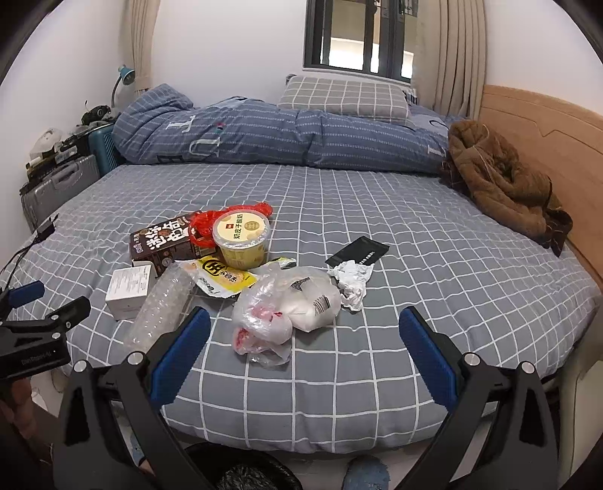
* **distance camera to the surface at 265,72:** 1024 millimeters
* **distance between the surface at 470,127 and the surface at 273,314:** 1005 millimeters
* **the surface at 273,314 depth (from camera):** 214 millimeters
* **the surface at 316,316 / the surface at 265,72 distance:** 1326 millimeters
* **the surface at 470,127 distance to camera:** 683 millimeters
* **camera range to the surface at 252,310:** 210 millimeters
* **sensor-to-surface at 316,316 distance:** 247 millimeters
* **the surface at 341,54 camera depth:** 1043 millimeters
